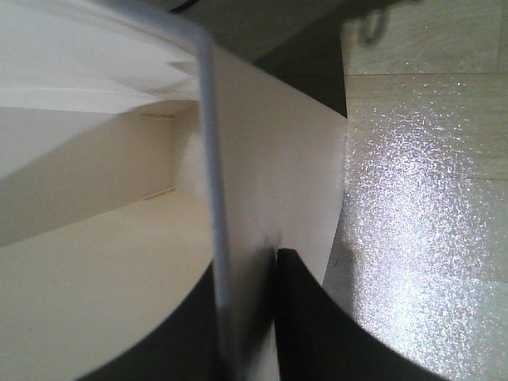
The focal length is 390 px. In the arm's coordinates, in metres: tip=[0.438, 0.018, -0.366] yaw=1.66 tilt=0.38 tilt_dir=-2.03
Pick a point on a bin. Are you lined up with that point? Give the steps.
Bin: pixel (270, 159)
Going straight down, the gripper lands at: (287, 236)
Offset right in the picture ≈ 0.002 m
Offset up in the picture ≈ 0.036 m
Picture right, in the arm's axes = (cos(yaw), sin(yaw)) = (cos(1.66), sin(1.66)) = (-0.089, 0.996)
Picture up, in the arm's axes = (-sin(yaw), cos(yaw)) = (-0.996, -0.089)
Move = offset right × picture right + offset up × picture up = 0.002 × (-0.089, 0.996) + 0.036 × (-0.996, -0.089) = (-0.036, -0.001) m
Goal = tip + move = (0.438, 0.018) + (-0.036, -0.001) = (0.402, 0.017) m
Distance to move = √((-0.036)² + (-0.001)²) = 0.036 m
Lined up (within 0.02 m)? 0.036 ≥ 0.02, so no
